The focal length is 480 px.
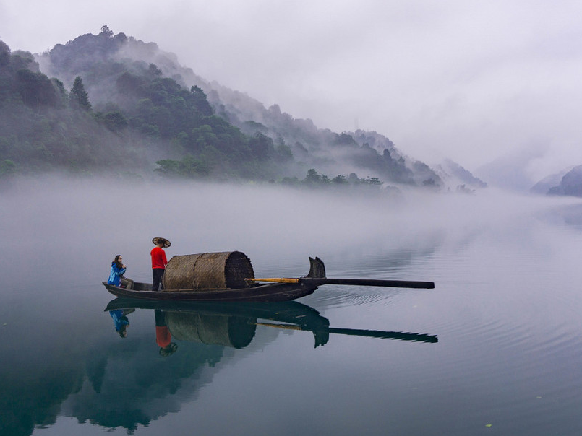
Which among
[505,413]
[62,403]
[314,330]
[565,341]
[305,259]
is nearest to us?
[505,413]

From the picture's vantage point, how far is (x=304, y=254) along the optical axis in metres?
27.5

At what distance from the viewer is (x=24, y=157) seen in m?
76.0

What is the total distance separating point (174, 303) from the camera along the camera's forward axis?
1531cm

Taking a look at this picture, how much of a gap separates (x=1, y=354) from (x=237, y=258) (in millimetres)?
6643

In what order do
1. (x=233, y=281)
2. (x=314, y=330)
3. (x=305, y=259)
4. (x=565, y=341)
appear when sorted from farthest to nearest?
(x=305, y=259)
(x=233, y=281)
(x=314, y=330)
(x=565, y=341)

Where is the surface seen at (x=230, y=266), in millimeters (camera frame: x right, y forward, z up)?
(-1831, 14423, -1461)

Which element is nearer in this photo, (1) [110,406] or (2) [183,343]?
(1) [110,406]

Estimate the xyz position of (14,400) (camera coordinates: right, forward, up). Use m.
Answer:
(-4.52, 7.83, -2.99)

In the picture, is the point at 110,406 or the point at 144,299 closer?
the point at 110,406

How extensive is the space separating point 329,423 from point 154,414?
103 inches

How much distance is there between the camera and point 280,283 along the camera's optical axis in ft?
43.5

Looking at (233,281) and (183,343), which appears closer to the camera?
(183,343)

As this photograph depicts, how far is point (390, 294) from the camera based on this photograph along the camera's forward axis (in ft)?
48.9

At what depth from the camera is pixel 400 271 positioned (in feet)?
64.6

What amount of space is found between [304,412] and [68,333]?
7835 millimetres

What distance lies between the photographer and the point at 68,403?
25.0 ft

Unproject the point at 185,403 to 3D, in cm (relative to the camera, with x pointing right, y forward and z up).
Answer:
(-164, 742, -288)

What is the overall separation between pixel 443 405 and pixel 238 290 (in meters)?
7.68

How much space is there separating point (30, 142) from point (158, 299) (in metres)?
75.7

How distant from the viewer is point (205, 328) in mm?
12242

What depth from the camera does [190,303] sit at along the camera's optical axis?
14.9 meters

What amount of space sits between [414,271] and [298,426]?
46.0ft
